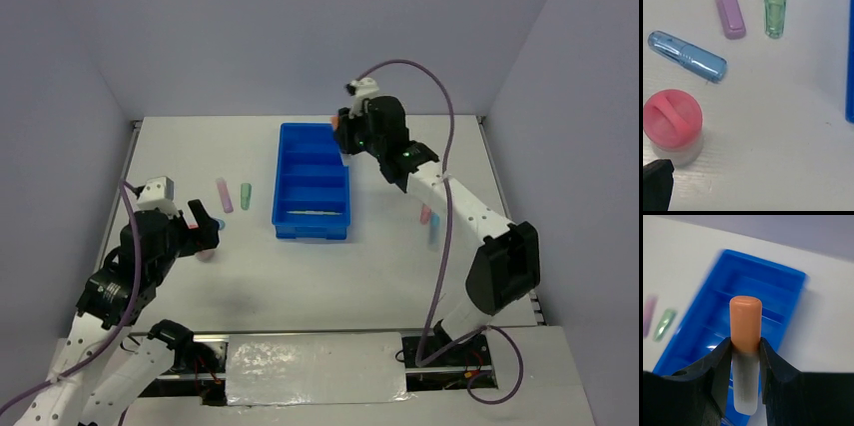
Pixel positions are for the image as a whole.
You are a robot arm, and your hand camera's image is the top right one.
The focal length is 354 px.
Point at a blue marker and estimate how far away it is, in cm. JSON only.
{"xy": [686, 56], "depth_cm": 36.5}
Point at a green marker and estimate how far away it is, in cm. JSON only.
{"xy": [775, 3], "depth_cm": 40.7}
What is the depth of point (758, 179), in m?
0.374
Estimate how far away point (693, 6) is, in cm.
39.1
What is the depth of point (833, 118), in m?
0.409
